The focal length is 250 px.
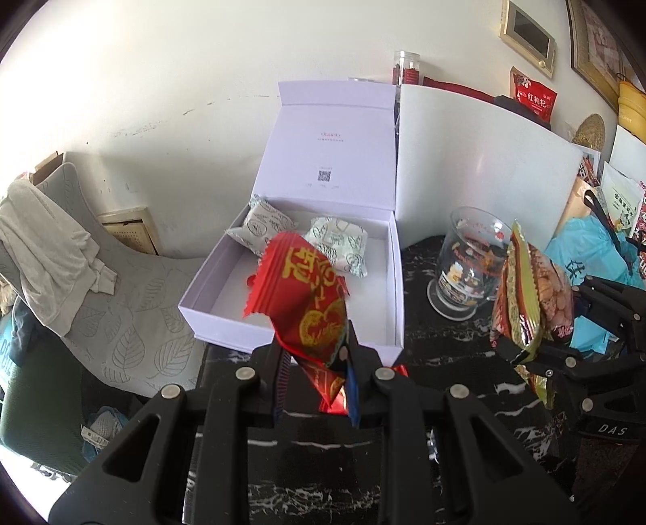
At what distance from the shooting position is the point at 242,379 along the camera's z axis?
0.073 metres

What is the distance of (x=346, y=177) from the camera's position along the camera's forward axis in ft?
1.213

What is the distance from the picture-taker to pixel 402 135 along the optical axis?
0.269 metres

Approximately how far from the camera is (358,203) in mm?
358

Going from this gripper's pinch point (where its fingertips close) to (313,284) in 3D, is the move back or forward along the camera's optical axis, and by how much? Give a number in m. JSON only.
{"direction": "back", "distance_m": 0.050}

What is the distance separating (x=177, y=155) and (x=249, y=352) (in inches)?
23.61

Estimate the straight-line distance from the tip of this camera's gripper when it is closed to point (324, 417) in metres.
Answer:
0.136

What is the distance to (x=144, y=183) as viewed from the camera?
0.628 m

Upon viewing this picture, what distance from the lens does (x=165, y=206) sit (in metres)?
0.690

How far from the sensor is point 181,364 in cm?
50.7

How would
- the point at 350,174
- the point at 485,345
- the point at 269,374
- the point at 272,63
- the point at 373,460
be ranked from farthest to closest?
the point at 272,63
the point at 350,174
the point at 485,345
the point at 373,460
the point at 269,374

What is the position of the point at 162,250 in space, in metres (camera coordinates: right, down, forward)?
(-0.582, -0.030, 0.816)

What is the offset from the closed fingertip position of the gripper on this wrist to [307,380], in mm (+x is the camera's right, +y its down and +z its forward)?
(-8, 88, 100)

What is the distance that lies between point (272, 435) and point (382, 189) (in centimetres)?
35.1

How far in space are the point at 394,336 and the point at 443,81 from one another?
589 mm

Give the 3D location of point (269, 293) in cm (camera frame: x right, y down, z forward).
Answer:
(-1.3, 1.0, 6.8)

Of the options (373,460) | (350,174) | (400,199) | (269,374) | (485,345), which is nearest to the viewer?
(269,374)

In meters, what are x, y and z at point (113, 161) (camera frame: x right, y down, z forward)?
(-0.656, -0.317, 0.558)

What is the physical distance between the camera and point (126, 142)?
52.6 cm

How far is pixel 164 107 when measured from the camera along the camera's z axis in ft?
1.565

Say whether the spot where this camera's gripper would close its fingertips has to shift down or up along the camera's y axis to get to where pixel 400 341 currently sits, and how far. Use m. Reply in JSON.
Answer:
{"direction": "down", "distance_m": 0.038}

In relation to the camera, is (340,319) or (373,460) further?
(373,460)

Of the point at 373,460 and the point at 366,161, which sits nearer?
the point at 373,460

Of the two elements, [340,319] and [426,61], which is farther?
[426,61]

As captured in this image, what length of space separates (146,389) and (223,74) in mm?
801

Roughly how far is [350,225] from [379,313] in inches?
5.10

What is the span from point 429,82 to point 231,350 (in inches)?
25.62
